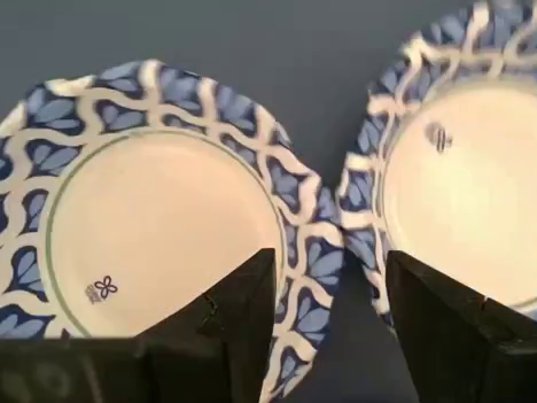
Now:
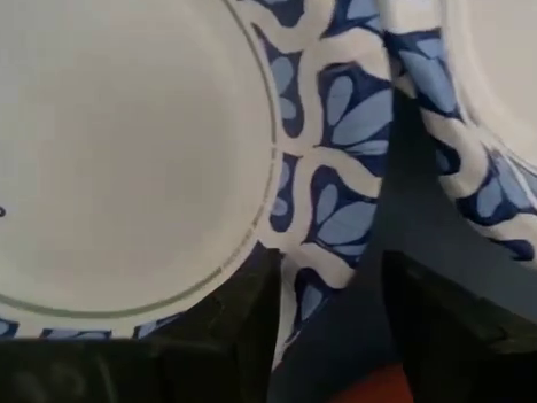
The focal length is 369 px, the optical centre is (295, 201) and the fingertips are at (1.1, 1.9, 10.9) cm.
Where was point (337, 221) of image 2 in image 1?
[309, 318]
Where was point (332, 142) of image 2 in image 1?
[309, 274]
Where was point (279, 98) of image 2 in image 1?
[287, 245]
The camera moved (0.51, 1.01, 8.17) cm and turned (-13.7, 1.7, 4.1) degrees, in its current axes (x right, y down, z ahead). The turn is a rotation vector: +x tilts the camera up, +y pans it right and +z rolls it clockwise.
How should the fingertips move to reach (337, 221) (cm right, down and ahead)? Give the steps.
Same point in image 1: (309, 318)
Lens distortion: too large to triangulate
Depth by eye ≈ 9.9 cm
Right of the camera = (x - centre x) * depth / focal length = (337 - 295) * 9.9 / 369 = 1.1 cm
Down from the camera = (y - centre y) * depth / focal length = (221 - 201) * 9.9 / 369 = 0.5 cm
From the fingertips = (right, down, depth) - fingertips = (1.1, 0.5, 9.9) - (1.1, 1.9, 10.9) = (0.0, -1.4, -1.0) cm
Between the fingers? maybe
